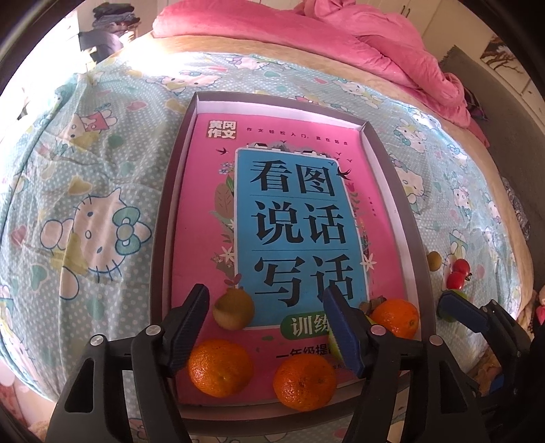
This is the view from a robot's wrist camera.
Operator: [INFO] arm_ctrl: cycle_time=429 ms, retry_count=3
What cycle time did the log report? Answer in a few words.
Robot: 429 ms
Operator: Ranking the spot at pixel <410, 165> and the Hello Kitty sheet at <95, 225> by distance from the camera, which comes out farther?
Robot: spot at pixel <410, 165>
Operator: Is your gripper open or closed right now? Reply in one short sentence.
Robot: Your gripper is open.
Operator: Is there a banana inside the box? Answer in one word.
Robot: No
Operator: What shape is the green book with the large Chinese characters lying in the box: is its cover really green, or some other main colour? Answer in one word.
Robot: Pink
